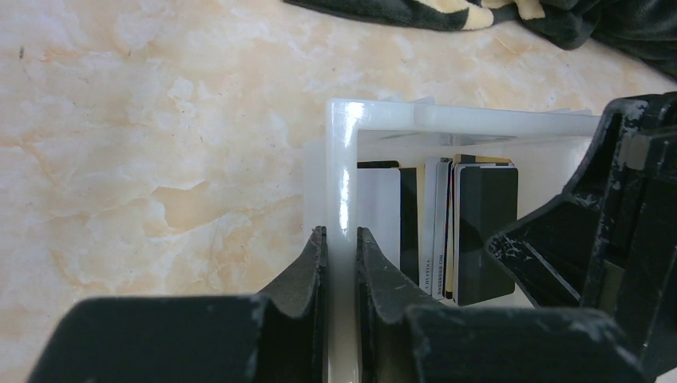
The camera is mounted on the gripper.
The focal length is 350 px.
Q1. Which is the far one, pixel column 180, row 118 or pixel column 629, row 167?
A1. Pixel column 180, row 118

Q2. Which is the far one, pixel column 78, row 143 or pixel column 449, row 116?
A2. Pixel column 78, row 143

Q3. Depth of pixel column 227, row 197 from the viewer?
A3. 0.211 m

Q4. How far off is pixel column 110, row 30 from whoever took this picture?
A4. 0.223 m

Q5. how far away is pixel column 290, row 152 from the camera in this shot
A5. 0.232 m

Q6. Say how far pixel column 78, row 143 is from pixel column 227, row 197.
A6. 0.089 m

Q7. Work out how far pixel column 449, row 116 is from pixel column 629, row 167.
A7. 0.061 m

